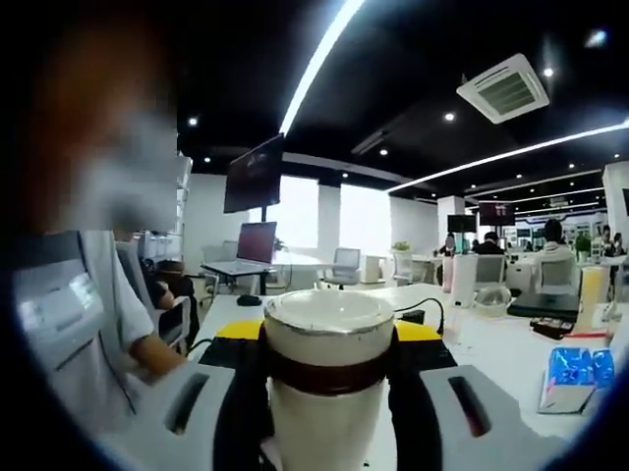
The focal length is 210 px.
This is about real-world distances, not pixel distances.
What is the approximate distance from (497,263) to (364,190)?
4442 millimetres

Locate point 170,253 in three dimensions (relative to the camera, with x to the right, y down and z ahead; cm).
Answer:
(-238.2, 38.1, 252.7)

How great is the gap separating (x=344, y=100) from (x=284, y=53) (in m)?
1.17

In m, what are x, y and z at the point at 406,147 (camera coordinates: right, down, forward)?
(1.607, -1.619, 3.681)

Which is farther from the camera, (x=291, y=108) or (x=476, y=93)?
(x=291, y=108)

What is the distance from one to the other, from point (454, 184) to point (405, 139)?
273.3 centimetres

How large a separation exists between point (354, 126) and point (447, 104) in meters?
1.61

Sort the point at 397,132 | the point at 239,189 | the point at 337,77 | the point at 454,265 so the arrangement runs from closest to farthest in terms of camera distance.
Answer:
the point at 454,265, the point at 239,189, the point at 337,77, the point at 397,132

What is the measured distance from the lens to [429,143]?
11.035ft

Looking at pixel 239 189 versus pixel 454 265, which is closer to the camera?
pixel 454 265

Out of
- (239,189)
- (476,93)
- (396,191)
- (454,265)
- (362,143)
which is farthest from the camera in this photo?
(396,191)

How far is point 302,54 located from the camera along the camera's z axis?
1.65 m

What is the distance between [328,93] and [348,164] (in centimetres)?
209.0

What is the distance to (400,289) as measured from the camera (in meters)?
1.05

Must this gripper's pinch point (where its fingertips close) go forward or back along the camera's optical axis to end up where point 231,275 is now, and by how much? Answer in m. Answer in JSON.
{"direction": "forward", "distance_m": 0.705}

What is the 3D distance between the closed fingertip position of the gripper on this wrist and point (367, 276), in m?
4.64

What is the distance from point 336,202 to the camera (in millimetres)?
5276

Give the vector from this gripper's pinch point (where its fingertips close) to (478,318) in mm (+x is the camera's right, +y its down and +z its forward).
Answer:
(495, 242, 375)

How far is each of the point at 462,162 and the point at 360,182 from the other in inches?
110.82

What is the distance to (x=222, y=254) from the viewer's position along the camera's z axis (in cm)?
242.3

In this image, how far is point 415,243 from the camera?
18.394ft

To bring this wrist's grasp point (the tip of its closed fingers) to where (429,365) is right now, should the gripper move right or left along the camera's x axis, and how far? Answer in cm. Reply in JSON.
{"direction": "right", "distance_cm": 2.9}

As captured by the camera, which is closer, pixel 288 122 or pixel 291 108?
pixel 291 108

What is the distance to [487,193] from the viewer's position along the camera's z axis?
4550 mm

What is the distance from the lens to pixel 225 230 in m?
4.22

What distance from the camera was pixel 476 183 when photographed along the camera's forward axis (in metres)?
4.53

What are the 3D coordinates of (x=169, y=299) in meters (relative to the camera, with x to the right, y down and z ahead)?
(-0.780, 0.355, 0.777)
